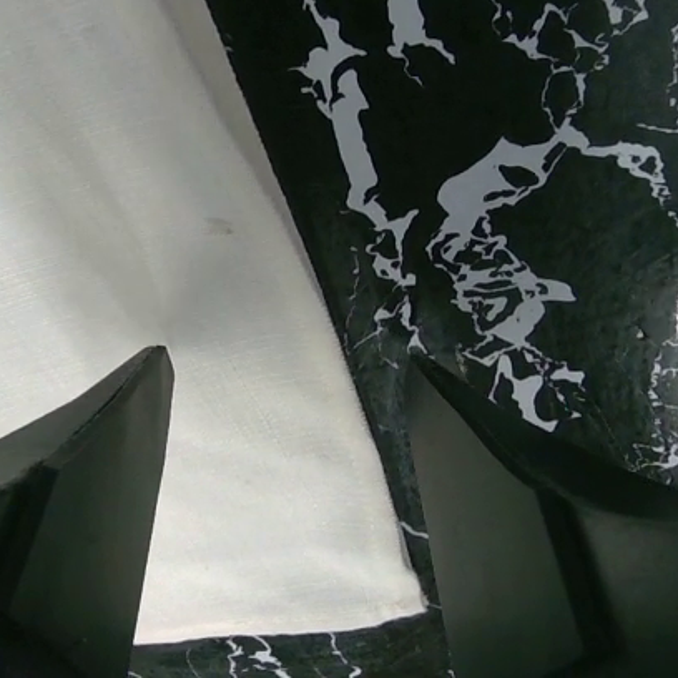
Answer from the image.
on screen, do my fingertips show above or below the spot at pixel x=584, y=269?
The fingertips appear below the spot at pixel x=584, y=269 in the image.
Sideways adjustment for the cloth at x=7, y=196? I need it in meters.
About 0.059 meters left.
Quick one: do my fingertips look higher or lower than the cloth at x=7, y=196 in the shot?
The fingertips are lower in the shot.
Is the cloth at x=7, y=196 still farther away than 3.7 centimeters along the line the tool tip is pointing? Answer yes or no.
no
